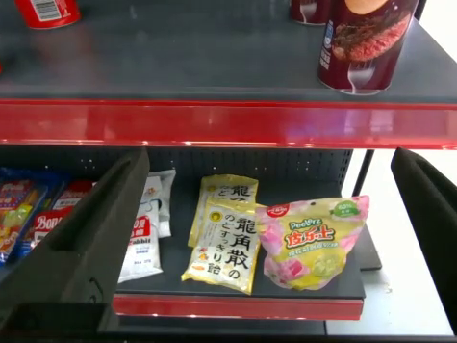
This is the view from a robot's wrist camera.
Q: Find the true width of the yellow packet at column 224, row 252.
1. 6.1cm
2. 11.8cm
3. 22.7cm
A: 2
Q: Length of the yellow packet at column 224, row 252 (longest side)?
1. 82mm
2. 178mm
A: 2
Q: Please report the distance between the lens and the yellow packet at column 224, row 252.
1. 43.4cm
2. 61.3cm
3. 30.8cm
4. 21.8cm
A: 2
